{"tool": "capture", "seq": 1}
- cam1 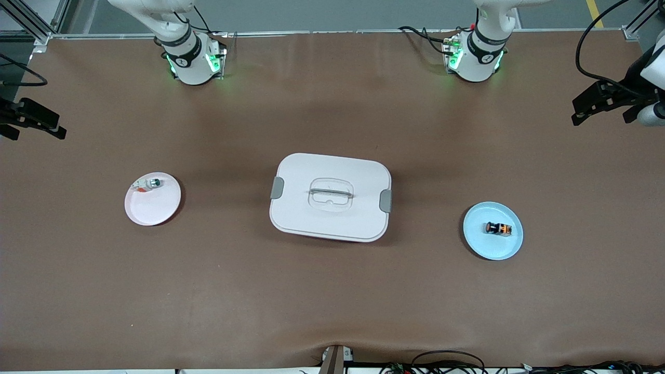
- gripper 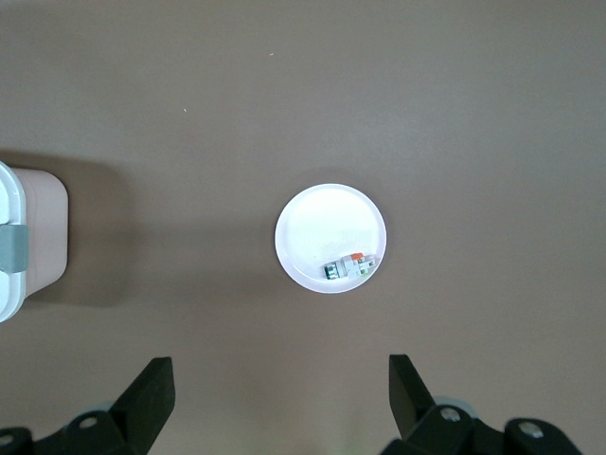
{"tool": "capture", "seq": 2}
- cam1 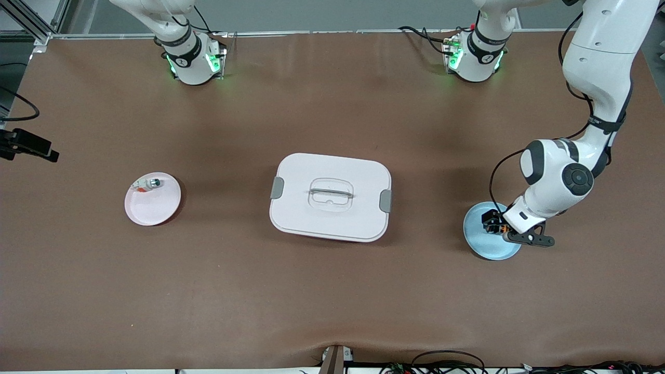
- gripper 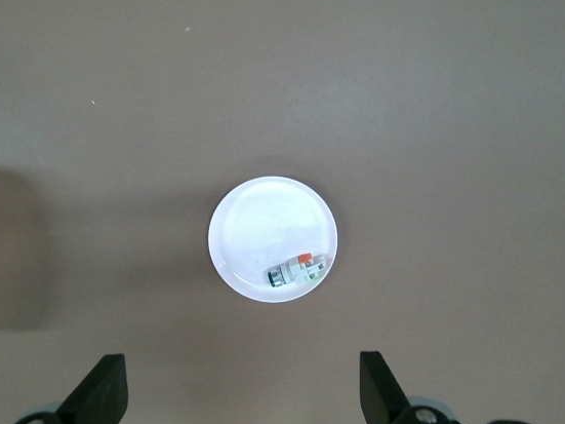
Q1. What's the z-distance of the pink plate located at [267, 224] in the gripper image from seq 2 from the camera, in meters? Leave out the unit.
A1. 0.575

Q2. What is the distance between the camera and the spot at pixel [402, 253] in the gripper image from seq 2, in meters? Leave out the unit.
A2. 0.588

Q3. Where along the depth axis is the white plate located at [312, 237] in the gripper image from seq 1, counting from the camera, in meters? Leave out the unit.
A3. 0.622

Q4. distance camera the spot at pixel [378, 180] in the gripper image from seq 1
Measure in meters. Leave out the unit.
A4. 0.610

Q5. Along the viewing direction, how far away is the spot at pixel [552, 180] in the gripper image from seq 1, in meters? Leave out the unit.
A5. 0.601

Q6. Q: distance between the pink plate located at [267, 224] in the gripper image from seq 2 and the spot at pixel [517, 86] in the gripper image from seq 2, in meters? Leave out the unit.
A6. 0.392

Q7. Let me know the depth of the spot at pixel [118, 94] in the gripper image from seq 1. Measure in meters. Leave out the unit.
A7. 0.603

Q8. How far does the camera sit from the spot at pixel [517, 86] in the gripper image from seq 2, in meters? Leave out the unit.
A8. 0.549

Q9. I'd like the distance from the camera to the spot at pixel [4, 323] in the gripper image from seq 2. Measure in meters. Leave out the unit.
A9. 0.608

